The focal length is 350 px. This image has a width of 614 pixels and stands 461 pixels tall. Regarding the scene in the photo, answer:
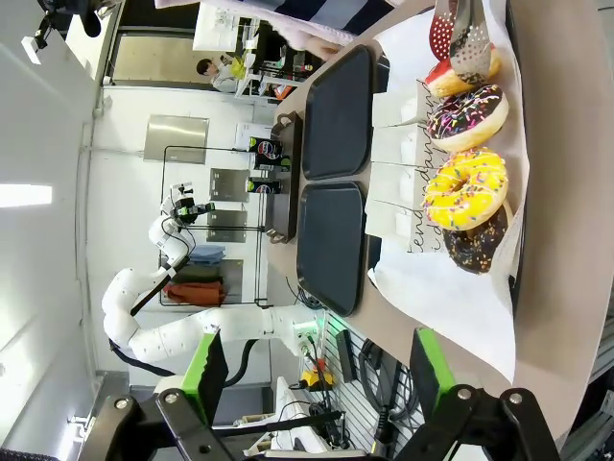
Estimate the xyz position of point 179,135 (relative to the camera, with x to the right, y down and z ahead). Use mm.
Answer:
(-1612, -1394, 4303)

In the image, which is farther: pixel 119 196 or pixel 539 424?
pixel 119 196

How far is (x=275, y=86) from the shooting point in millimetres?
3434

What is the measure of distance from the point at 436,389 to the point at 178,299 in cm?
485.7

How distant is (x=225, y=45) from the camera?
8.933 ft

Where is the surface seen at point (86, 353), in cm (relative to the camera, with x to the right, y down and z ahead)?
(-280.8, 146.8, 381.6)

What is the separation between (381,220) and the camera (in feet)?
1.522

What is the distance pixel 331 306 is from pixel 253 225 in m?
4.284

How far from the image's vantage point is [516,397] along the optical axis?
0.089m

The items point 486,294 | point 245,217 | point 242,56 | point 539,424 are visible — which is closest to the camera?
point 539,424

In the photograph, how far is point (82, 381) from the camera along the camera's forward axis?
359.2 cm

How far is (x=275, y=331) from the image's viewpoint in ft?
3.726

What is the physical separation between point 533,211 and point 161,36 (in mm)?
5117

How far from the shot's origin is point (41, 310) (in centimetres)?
274.1

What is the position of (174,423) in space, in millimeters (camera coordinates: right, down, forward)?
(-37, 53, 88)

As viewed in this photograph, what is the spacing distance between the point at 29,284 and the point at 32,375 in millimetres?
860

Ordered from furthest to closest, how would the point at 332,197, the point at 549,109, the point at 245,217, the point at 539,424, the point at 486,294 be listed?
1. the point at 245,217
2. the point at 332,197
3. the point at 486,294
4. the point at 549,109
5. the point at 539,424

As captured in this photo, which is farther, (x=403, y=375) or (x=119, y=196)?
(x=119, y=196)

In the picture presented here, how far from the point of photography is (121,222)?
13.637 ft

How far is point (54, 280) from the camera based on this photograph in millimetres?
3045

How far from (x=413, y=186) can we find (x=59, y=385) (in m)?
4.121

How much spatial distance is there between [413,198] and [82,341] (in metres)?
4.603

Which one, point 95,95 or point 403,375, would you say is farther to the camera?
point 95,95
